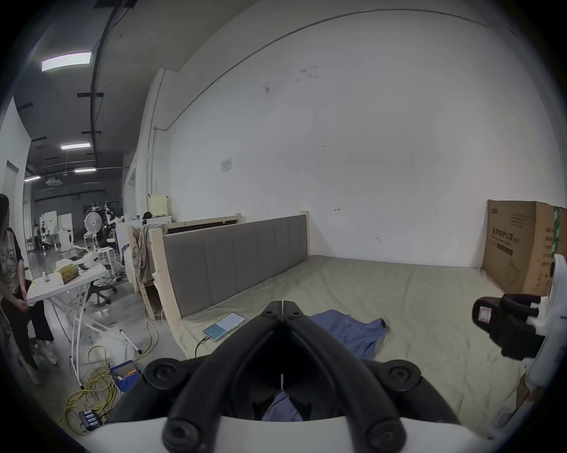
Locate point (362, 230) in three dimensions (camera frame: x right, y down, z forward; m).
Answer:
(0.613, 0.031, 1.253)

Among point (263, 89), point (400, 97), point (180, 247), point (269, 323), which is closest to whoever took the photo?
point (269, 323)

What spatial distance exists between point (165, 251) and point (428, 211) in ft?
5.07

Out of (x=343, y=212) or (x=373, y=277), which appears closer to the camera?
(x=373, y=277)

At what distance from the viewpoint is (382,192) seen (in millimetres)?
1129

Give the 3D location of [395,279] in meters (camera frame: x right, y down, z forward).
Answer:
(0.649, 0.307, 0.828)

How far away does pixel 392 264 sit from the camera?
107.2cm

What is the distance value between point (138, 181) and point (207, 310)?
4.35m

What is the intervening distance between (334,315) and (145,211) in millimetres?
4549

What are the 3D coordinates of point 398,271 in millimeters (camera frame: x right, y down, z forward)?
(749, 289, 935)

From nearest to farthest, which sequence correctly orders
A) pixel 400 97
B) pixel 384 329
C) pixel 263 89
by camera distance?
1. pixel 384 329
2. pixel 400 97
3. pixel 263 89

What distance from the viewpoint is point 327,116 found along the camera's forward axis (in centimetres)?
127.0

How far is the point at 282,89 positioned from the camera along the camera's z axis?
4.833 feet

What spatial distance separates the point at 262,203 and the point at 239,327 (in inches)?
54.69

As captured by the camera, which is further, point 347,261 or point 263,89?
point 263,89

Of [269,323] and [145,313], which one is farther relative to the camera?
[145,313]

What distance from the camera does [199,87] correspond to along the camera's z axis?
2380 millimetres

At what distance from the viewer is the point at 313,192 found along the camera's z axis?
145.6 centimetres

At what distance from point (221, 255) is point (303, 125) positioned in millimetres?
1345

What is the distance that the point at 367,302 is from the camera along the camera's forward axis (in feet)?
2.15

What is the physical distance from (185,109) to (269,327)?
432.7cm

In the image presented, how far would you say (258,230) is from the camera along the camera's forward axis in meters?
0.96

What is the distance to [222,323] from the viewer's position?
22.17 inches
